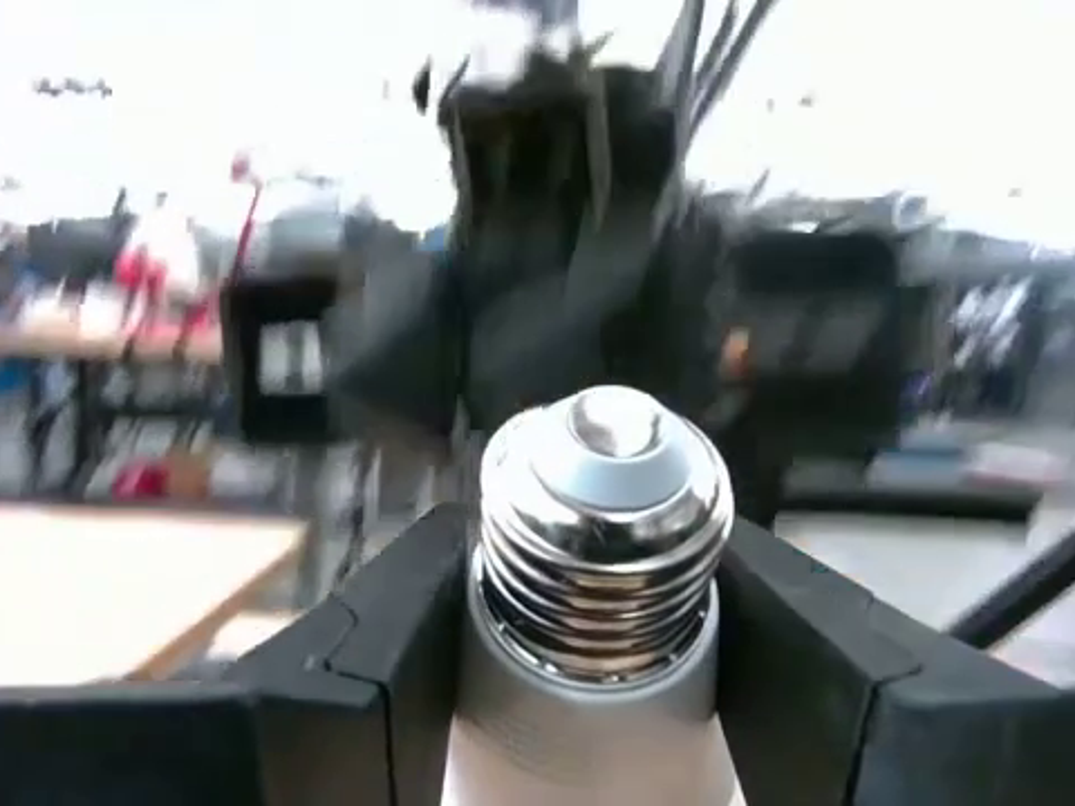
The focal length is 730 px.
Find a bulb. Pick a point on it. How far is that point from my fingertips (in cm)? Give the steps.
Where the fingertips would meet: pixel (579, 536), depth ~ 11.0 cm
Bulb: pixel (587, 728), depth ~ 8.0 cm
Forward = object depth - fingertip depth = 8.0 - 11.0 = -3.0 cm
Right of the fingertips ~ -0.2 cm
Down from the fingertips ~ 1.6 cm
Straight-line distance = sqrt(forward**2 + right**2 + down**2) = sqrt((-3.0)**2 + (-0.2)**2 + 1.6**2) = 3.4 cm
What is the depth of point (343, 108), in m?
3.46
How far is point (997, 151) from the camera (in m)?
3.33
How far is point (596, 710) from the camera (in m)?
0.08
